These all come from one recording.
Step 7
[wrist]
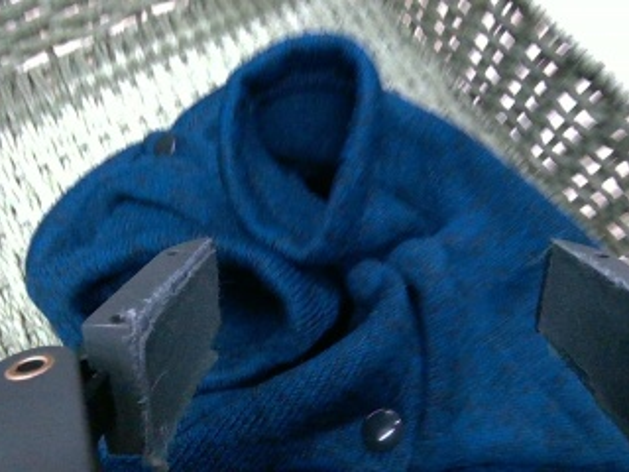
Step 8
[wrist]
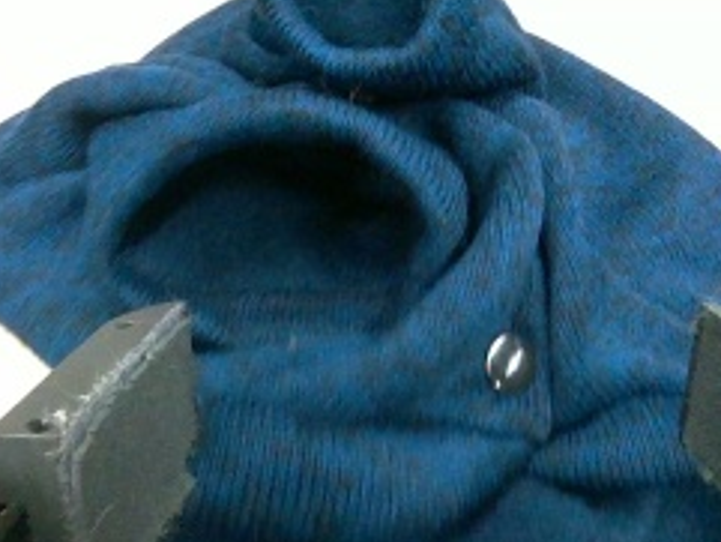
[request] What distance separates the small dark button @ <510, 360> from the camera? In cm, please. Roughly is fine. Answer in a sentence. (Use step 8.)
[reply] The small dark button @ <510, 360> has a depth from the camera of 14 centimetres.
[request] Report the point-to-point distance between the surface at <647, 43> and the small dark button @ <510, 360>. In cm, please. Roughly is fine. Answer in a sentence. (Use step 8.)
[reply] The segment joining the surface at <647, 43> and the small dark button @ <510, 360> has a length of 17 centimetres.
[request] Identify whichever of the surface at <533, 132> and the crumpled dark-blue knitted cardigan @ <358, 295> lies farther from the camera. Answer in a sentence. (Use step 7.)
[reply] Of the surface at <533, 132> and the crumpled dark-blue knitted cardigan @ <358, 295>, the one sitting further away is the surface at <533, 132>.
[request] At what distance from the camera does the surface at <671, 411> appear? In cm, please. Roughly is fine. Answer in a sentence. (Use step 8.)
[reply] Looking through the camera, the surface at <671, 411> is about 14 centimetres away.
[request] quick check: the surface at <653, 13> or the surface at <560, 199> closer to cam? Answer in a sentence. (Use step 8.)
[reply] In the depth comparison of the surface at <653, 13> and the surface at <560, 199>, the closer one is the surface at <560, 199>.
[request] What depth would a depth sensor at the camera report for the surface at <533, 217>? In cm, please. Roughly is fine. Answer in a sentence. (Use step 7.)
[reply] Relative to the camera, the surface at <533, 217> sits at a depth of 16 centimetres.
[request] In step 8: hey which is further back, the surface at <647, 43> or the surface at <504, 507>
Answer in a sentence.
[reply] Seen from the camera, of the surface at <647, 43> and the surface at <504, 507> the further one is the surface at <647, 43>.
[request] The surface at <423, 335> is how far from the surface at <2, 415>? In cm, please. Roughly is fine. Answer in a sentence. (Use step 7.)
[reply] The surface at <423, 335> lies at a distance from the surface at <2, 415> of about 11 centimetres.
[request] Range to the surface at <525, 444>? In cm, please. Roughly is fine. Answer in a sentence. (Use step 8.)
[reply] The distance between the camera and the surface at <525, 444> comes out to 14 centimetres.
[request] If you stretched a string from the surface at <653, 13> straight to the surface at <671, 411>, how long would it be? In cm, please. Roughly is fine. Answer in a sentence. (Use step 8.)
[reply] The 3D distance between the surface at <653, 13> and the surface at <671, 411> comes to 19 centimetres.
